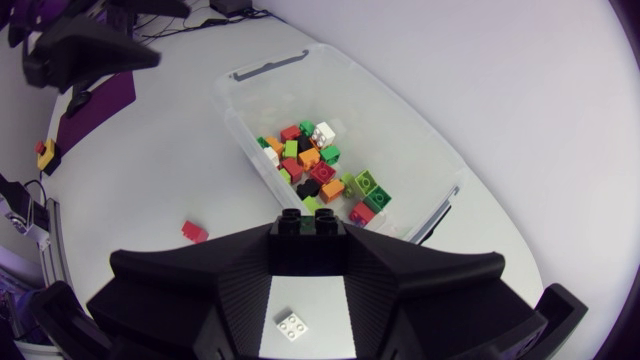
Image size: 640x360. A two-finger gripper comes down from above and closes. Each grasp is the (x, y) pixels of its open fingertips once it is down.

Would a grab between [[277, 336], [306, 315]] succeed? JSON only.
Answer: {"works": true}

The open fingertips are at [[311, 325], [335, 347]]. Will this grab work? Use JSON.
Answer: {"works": false, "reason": "finger_hits_object"}

